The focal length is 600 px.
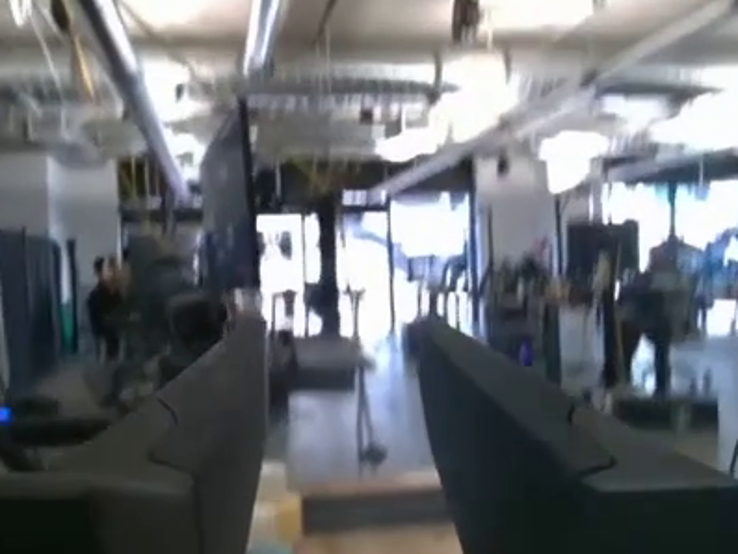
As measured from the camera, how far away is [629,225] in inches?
179.24

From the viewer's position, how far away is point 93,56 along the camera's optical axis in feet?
12.617

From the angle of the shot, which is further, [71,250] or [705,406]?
[71,250]

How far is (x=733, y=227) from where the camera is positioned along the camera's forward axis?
514.5 centimetres

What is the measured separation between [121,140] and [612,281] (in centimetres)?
402.4

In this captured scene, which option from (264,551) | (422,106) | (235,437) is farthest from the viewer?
(422,106)

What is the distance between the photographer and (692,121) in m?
5.160

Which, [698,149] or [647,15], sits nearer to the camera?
[647,15]

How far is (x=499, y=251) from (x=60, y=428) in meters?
4.463

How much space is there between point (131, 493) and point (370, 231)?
509.7 centimetres

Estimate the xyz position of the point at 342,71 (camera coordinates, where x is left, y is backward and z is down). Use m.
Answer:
(0.207, -4.499, -1.534)

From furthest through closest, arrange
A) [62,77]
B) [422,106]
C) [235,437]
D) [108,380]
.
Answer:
1. [422,106]
2. [62,77]
3. [108,380]
4. [235,437]

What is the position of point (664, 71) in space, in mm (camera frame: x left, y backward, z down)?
(-2189, -4771, -1539)

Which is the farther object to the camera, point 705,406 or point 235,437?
point 705,406

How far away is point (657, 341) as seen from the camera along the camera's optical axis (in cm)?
449.4

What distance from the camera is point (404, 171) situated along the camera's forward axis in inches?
204.90

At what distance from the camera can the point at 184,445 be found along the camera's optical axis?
60 millimetres

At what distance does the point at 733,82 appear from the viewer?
5.142m

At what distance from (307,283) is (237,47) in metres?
1.825

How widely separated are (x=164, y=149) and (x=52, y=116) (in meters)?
0.918

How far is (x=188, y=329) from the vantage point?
25.01 inches

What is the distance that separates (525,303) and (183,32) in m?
3.371

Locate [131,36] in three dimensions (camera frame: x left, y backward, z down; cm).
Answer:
(150.5, -363.3, -152.2)
